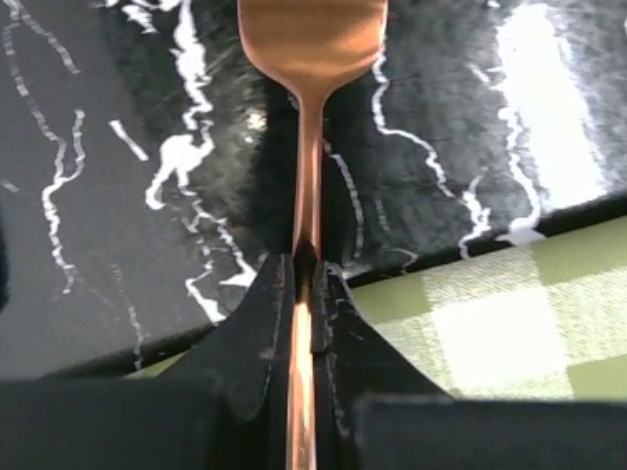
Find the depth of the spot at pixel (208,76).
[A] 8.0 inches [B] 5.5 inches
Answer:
B
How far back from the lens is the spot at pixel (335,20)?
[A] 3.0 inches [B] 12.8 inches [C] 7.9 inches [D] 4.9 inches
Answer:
D
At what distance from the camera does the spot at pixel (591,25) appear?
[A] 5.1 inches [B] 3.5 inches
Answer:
A
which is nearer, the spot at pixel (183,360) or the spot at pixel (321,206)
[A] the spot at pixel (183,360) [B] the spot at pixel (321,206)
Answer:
A
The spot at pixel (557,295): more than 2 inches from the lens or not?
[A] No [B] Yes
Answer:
B
